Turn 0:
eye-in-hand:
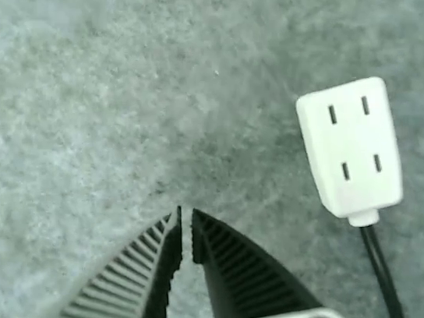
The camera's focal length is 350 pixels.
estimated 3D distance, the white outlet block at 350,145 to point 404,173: 34 millimetres
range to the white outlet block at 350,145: 119 millimetres
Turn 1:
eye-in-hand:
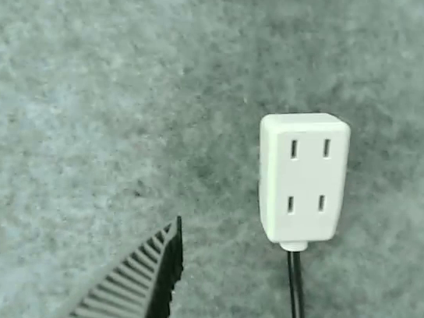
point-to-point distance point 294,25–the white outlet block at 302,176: 54 millimetres
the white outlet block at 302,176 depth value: 120 millimetres
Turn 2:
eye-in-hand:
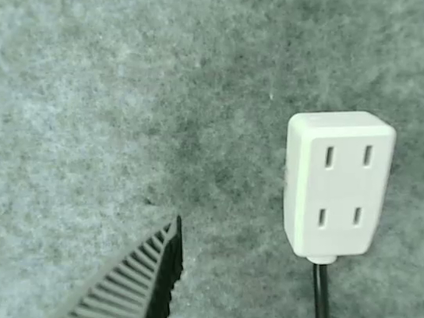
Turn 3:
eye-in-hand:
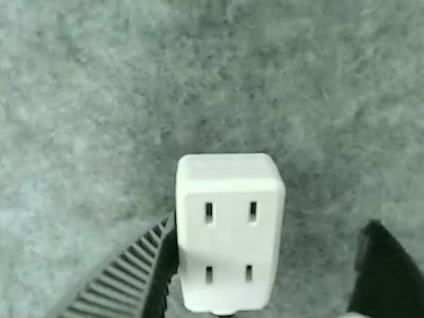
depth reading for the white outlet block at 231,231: 91 millimetres
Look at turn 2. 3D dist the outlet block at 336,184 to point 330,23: 49 millimetres
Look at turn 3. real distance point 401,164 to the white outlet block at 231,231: 57 millimetres
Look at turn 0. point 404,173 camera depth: 137 millimetres
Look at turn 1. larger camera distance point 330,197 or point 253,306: Point 253,306
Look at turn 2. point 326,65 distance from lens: 112 millimetres
